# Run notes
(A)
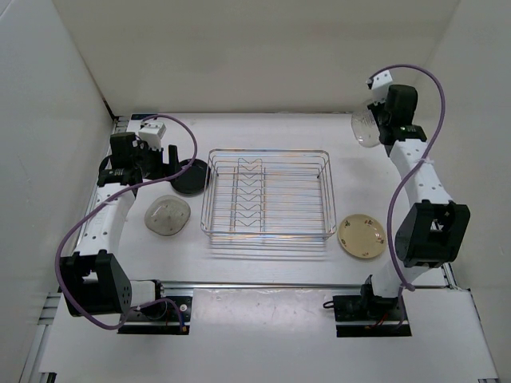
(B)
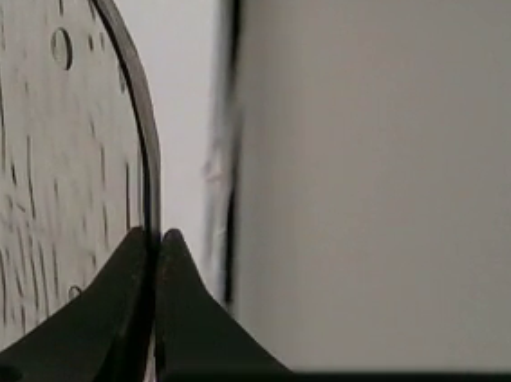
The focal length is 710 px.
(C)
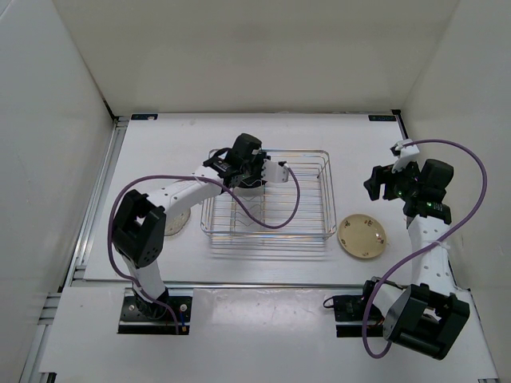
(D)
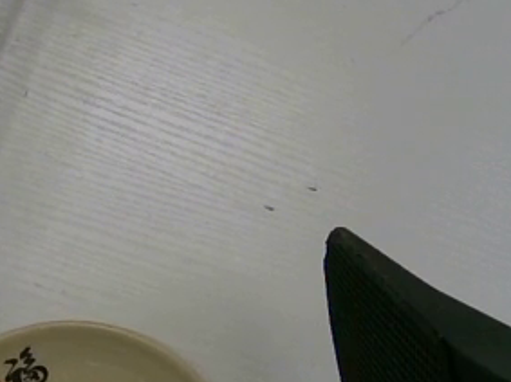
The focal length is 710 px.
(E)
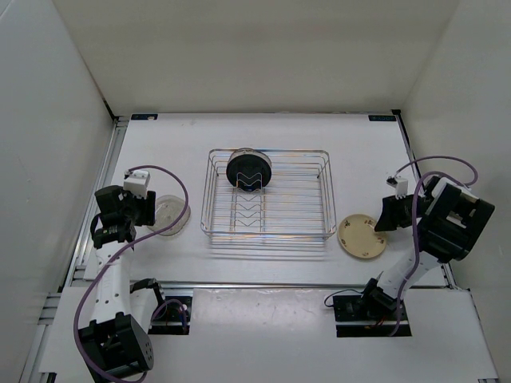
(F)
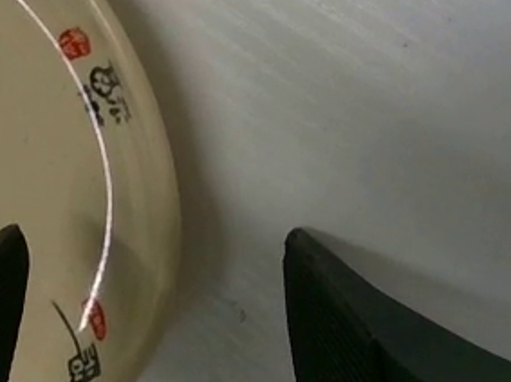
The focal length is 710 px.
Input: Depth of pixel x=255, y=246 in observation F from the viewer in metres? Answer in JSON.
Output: {"value_m": 0.158}
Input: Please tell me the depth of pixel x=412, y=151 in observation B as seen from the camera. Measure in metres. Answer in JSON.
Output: {"value_m": 0.373}
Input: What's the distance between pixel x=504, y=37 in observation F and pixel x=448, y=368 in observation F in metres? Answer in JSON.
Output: {"value_m": 0.067}
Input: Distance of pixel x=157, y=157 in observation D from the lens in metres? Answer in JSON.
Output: {"value_m": 0.330}
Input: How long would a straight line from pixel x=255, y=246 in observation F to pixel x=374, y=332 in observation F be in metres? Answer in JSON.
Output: {"value_m": 0.068}
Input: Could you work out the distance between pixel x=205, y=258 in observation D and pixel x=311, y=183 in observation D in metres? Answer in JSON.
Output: {"value_m": 0.061}
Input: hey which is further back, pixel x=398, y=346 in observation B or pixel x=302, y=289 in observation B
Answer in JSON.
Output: {"value": "pixel x=302, y=289 in observation B"}
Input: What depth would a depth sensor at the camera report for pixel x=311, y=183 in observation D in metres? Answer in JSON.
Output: {"value_m": 0.334}
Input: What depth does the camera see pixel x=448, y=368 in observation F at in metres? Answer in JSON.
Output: {"value_m": 0.081}
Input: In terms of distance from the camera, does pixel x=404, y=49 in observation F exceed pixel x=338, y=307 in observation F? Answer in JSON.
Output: {"value": true}
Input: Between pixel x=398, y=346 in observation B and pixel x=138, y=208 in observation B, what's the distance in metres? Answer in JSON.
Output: {"value_m": 0.253}
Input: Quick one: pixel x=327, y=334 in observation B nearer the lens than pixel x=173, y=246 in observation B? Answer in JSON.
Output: {"value": false}
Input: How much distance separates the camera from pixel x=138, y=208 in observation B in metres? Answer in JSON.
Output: {"value_m": 0.154}
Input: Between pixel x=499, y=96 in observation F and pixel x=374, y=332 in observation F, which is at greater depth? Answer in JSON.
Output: {"value": "pixel x=499, y=96 in observation F"}
